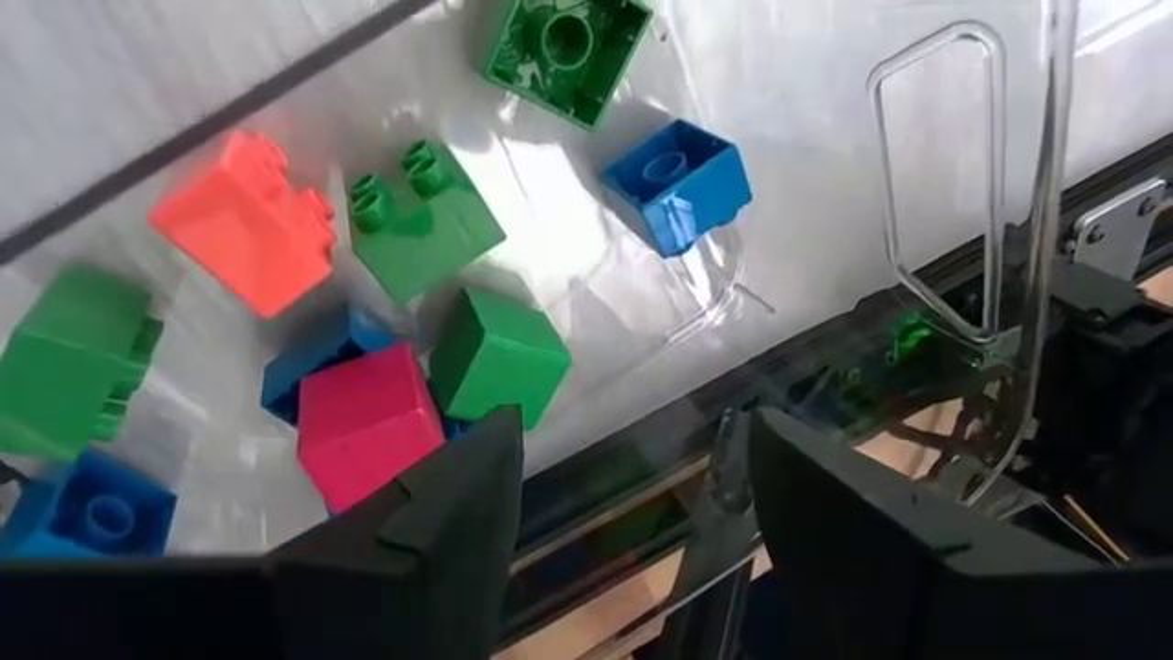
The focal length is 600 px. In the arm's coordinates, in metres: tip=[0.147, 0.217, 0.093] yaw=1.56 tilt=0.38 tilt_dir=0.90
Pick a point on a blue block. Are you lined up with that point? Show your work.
Blue block: pixel (677, 184)
Where the gripper would land: (522, 217)
Gap right in the image: about 0.042 m
Gap up in the image: about 0.015 m
Image right, in the arm's axes = (cos(yaw), sin(yaw)) = (cos(1.56), sin(1.56)) = (0.011, 1.000)
Image up, in the arm's axes = (-sin(yaw), cos(yaw)) = (-1.000, 0.011)
Move = gap right * image right + gap up * image up = 0.042 * (0.011, 1.000) + 0.015 * (-1.000, 0.011) = (-0.015, 0.042) m
Goal = tip + move = (0.147, 0.217) + (-0.015, 0.042) = (0.132, 0.259) m
Distance to move = sqrt((-0.015)^2 + 0.042^2) = 0.045 m
Lined up (within 0.02 m)? 0.045 >= 0.02, so no
